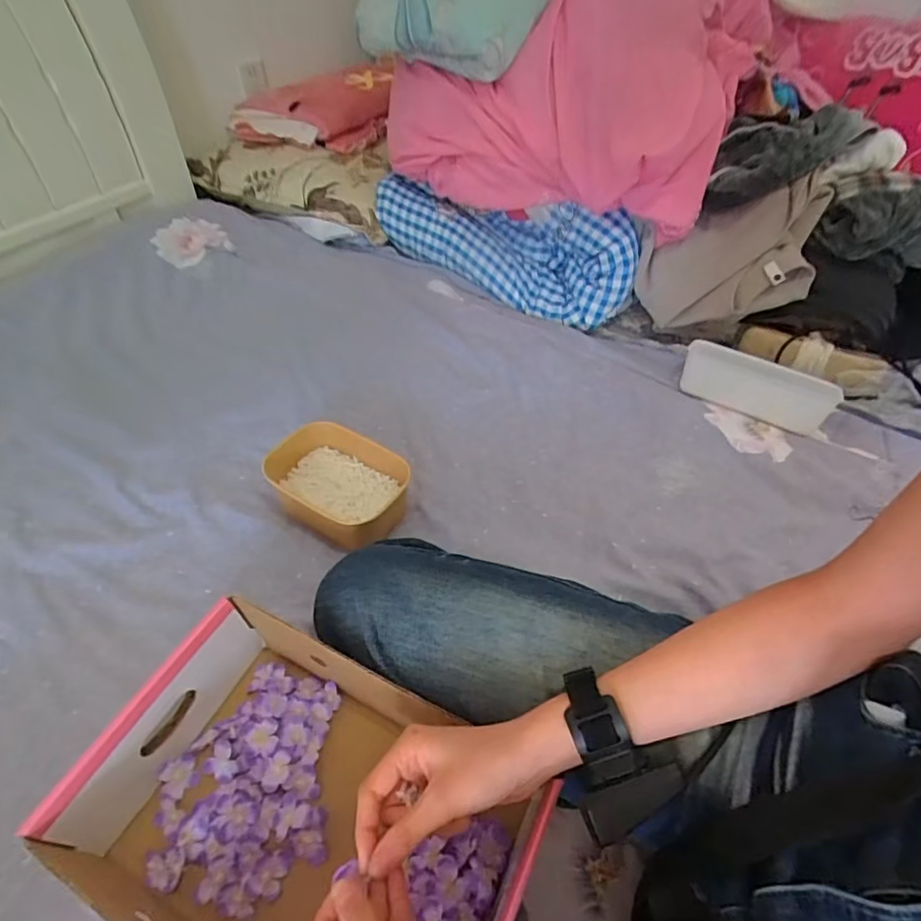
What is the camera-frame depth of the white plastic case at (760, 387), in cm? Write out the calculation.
Edge pixels: (684, 361), (832, 413)
Physical size parallel to the image plane ≈ 23.8 cm
Size in the image = sqrt((832 - 684)^2 + (413 - 361)^2) = 157 px
Focal length ≈ 540 px
Depth = focal length * physical size / size in the image = 540 * 23.8 / 157 = 81.9 cm
